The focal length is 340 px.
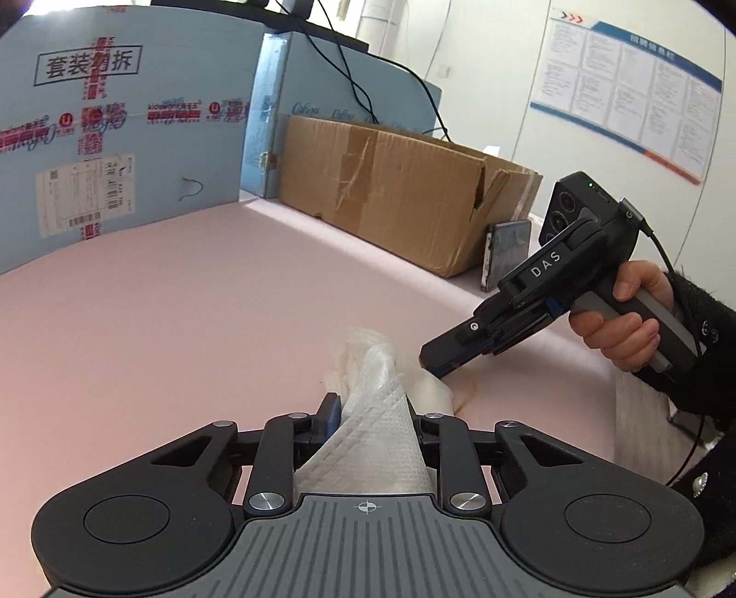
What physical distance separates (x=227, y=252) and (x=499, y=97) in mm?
2106

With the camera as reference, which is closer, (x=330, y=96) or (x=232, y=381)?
(x=232, y=381)

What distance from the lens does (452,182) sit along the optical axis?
324 mm

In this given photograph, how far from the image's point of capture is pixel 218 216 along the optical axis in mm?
408

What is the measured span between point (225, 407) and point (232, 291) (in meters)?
0.125

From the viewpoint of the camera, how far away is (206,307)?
9.60 inches

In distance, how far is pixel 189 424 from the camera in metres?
0.157

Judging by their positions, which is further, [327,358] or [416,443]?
[327,358]

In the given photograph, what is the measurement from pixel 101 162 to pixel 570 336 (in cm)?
55.1

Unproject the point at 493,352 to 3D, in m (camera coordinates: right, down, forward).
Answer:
(0.097, 0.026, 0.255)

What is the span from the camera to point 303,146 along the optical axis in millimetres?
432

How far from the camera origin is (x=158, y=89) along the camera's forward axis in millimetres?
274

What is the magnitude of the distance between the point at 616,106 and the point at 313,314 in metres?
2.160

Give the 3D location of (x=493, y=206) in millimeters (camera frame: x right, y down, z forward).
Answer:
(127, -115, 324)

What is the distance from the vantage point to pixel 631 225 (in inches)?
7.22

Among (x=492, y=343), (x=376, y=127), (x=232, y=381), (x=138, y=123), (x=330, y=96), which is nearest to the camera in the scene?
(x=232, y=381)

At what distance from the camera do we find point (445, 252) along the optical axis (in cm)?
36.1

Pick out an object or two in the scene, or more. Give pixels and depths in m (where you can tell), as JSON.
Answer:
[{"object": "white shopping bag", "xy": [377, 433]}, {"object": "pink table", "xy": [183, 313], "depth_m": 0.232}, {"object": "blue box", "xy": [115, 137], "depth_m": 0.262}, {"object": "brown cardboard box", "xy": [395, 193], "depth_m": 0.371}]
